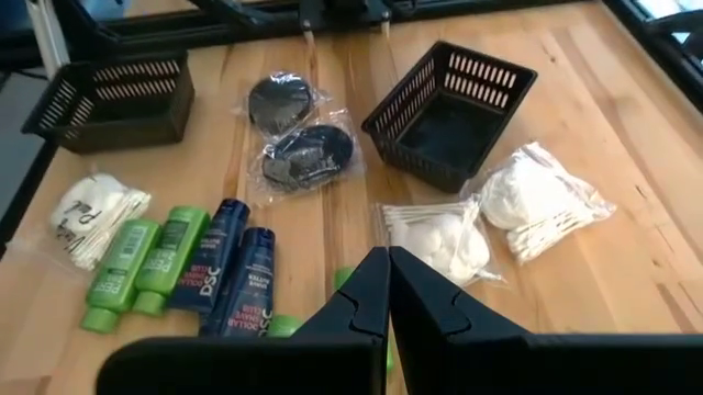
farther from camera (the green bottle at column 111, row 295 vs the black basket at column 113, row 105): the black basket
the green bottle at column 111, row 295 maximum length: 3.8 inches
